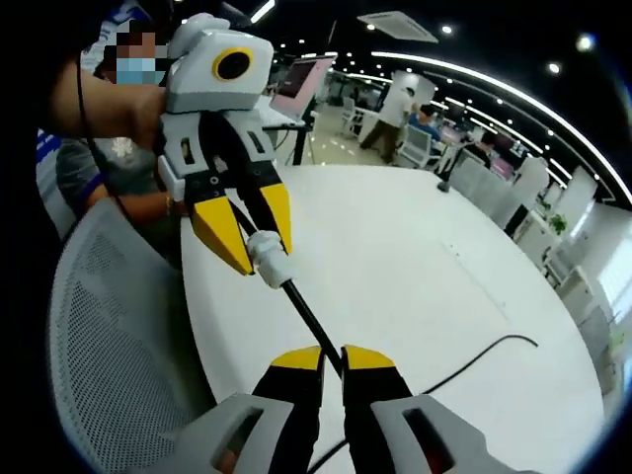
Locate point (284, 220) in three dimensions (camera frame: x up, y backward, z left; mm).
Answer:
(16, -137, 27)

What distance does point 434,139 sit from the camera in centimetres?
224.4

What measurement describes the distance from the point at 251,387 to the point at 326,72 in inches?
27.29

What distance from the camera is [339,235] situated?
0.43 meters

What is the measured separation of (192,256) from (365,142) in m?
3.85

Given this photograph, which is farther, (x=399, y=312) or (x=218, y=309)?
(x=399, y=312)

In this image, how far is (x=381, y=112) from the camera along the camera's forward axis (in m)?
2.97

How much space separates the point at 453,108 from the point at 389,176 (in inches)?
128.28

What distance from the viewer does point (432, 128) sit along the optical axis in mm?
2160

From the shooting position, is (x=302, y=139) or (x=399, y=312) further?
(x=302, y=139)

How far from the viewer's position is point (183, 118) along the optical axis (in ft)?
0.35

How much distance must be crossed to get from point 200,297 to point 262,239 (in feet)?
0.71

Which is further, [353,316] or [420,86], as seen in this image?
[420,86]

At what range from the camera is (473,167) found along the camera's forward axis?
3.086 feet

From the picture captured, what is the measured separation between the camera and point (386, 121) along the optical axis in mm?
2920

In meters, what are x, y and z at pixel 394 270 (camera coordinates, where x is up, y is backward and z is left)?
(-0.049, -0.391, -0.136)

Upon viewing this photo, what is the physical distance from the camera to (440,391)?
0.716 feet

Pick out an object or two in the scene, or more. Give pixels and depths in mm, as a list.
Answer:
- white gland (265, 252): 114 mm
